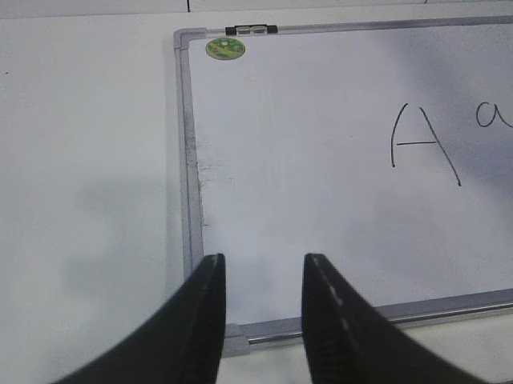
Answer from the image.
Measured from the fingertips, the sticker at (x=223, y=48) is 17.6 in away.
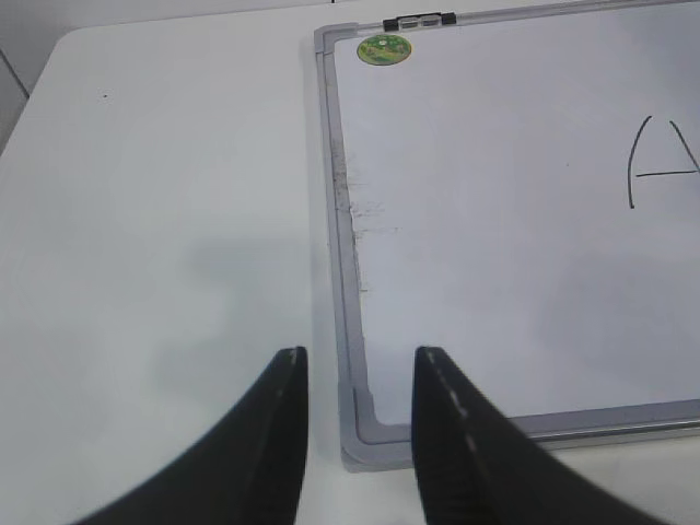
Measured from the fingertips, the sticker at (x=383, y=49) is 17.7 in away.
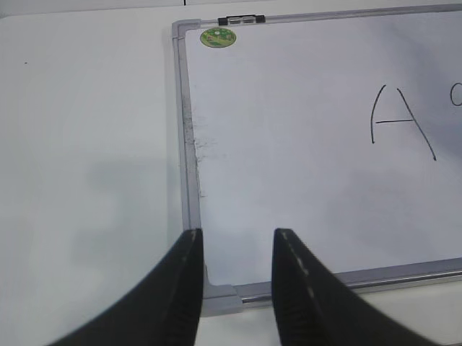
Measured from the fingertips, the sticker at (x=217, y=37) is 17.6 in away.
